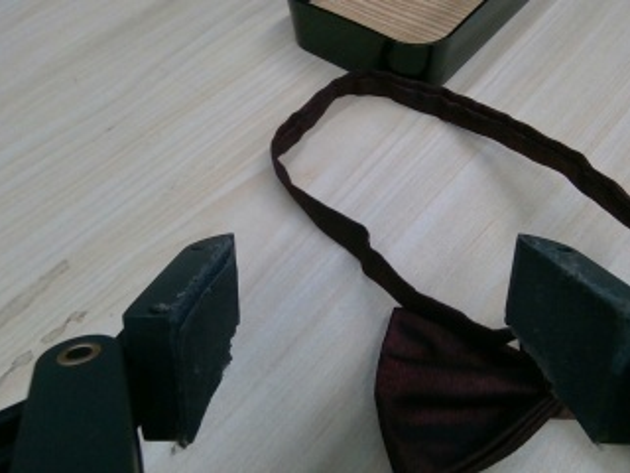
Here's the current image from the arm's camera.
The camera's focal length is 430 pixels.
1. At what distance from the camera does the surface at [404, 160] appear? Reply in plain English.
The surface at [404, 160] lies at roughly 0.190 meters from the camera.
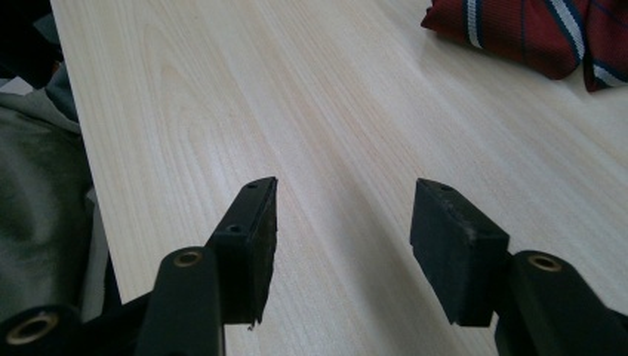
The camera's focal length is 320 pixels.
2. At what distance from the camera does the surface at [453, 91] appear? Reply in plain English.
The surface at [453, 91] lies at roughly 0.151 meters from the camera.
